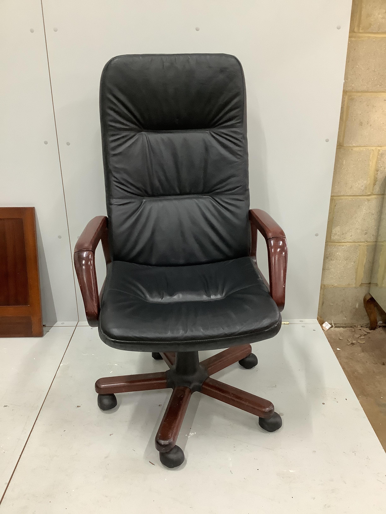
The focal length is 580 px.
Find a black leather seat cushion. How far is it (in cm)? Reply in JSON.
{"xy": [185, 306], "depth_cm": 161.7}
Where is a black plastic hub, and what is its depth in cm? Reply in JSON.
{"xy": [187, 371], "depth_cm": 179.6}
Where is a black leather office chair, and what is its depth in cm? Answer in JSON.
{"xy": [179, 236], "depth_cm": 187.3}
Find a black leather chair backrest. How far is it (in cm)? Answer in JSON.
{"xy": [175, 159], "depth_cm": 183.3}
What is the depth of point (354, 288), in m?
2.276
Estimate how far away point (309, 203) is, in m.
2.116
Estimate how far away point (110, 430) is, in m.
1.736
